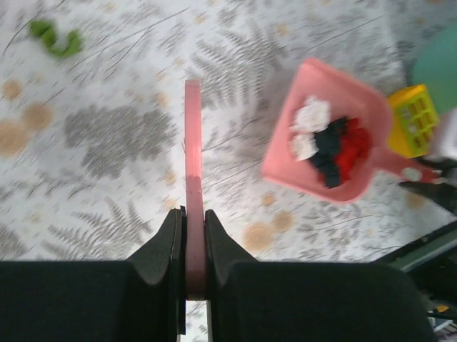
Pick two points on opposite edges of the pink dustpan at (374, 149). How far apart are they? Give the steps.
Actual size ≈ 19.6 cm
Edges: (280, 115), (433, 171)
Apparent size = √((433 − 280)² + (171 − 115)²) = 163 px
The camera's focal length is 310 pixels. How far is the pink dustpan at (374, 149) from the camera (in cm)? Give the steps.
Depth = focal length × actual size ÷ apparent size = 310 × 19.6 ÷ 163 = 37.3 cm
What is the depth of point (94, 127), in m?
0.360
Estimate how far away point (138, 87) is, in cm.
36.7
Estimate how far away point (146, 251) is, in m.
0.090
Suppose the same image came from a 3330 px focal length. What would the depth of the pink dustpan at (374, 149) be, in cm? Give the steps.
Depth = focal length × actual size ÷ apparent size = 3330 × 19.6 ÷ 163 = 400.4 cm
